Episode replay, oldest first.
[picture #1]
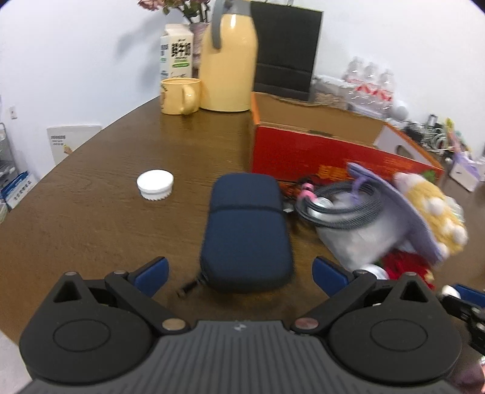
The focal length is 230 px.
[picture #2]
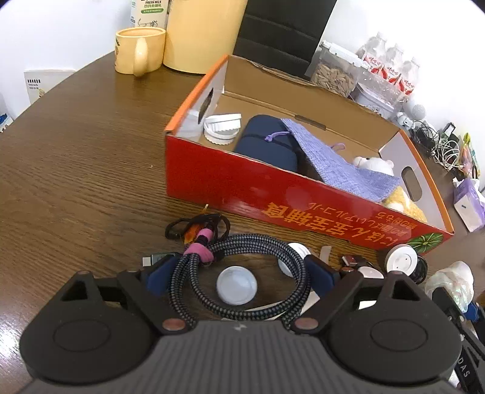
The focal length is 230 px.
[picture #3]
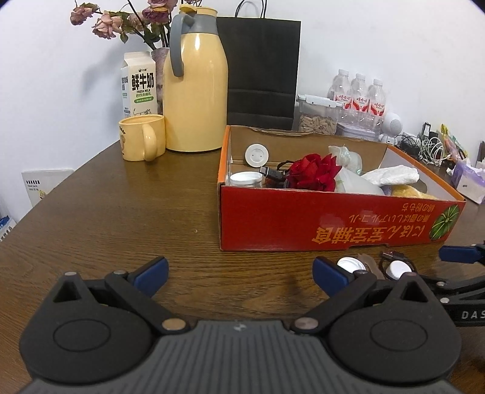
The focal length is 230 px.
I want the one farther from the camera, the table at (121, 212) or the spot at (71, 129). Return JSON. {"result": "spot at (71, 129)"}
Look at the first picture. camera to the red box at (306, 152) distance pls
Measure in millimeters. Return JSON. {"result_mm": 262}
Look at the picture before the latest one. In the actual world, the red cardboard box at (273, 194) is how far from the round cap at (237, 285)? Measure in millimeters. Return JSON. {"result_mm": 73}
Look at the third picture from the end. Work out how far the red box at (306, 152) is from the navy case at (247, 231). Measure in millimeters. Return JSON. {"result_mm": 139}
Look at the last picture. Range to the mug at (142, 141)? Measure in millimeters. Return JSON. {"result_mm": 375}
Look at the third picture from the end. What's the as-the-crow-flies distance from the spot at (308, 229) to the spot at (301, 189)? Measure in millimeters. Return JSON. {"result_mm": 45}
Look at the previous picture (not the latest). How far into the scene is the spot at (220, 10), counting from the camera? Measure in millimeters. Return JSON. {"result_mm": 273}
